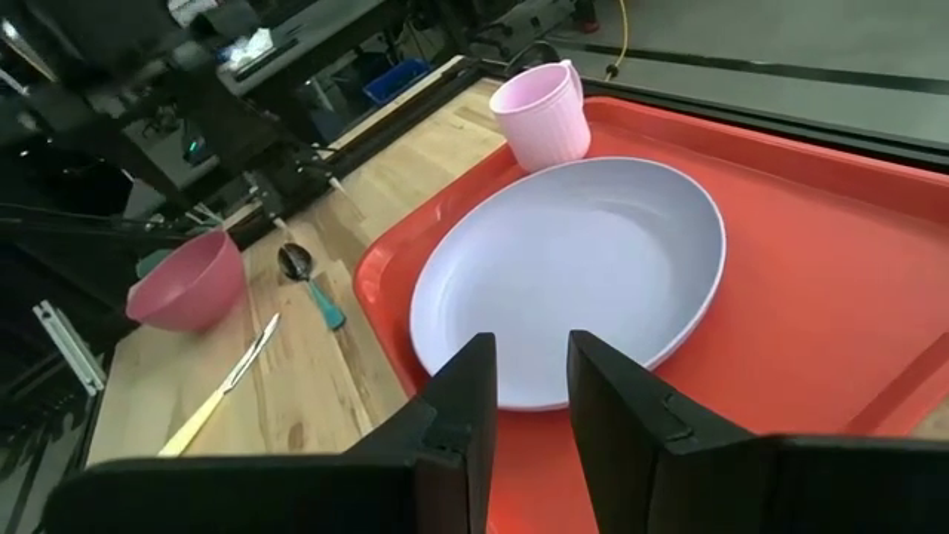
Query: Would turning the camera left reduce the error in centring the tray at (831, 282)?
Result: no
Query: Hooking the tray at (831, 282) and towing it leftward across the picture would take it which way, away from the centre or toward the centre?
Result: toward the centre
